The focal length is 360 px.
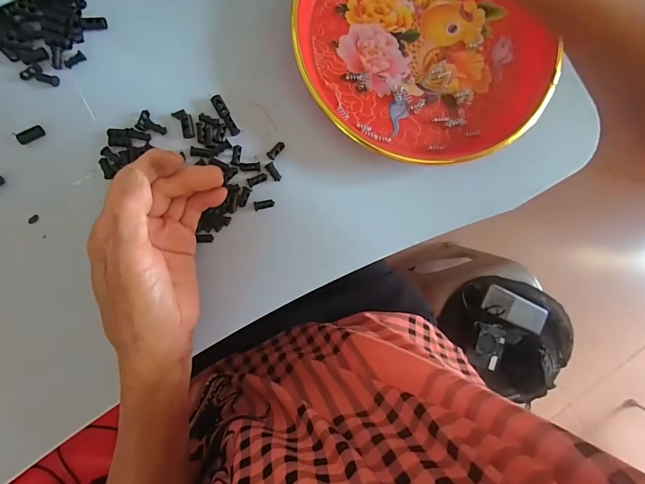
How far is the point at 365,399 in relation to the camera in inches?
11.76

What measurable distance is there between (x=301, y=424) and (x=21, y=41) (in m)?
0.364

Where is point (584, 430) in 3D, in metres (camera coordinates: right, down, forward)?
(0.749, 0.537, 1.148)

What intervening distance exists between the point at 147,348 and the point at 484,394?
8.27 inches

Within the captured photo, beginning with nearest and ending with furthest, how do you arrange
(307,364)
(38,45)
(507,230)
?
(38,45)
(307,364)
(507,230)

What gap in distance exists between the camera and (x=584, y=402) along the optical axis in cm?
119.3

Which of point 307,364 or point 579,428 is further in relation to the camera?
point 579,428

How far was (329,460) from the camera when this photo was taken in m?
0.237

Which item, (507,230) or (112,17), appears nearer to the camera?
(112,17)

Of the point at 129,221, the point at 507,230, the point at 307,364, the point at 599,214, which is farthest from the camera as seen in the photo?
the point at 507,230

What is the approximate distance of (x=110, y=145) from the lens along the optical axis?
10.30 inches

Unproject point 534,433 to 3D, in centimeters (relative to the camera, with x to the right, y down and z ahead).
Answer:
(11.2, 10.1, 21.1)

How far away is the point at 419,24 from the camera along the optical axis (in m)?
0.306

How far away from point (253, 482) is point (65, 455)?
0.418m

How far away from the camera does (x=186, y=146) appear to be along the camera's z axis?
275 millimetres

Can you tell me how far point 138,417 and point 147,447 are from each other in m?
0.026

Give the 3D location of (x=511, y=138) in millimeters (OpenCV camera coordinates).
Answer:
(151, -85, 295)

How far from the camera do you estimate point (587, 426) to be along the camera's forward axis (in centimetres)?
115.8

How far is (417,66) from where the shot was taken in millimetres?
305

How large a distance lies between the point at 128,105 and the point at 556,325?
0.860 metres

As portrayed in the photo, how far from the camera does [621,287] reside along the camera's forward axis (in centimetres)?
128.5

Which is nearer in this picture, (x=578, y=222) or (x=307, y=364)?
(x=307, y=364)
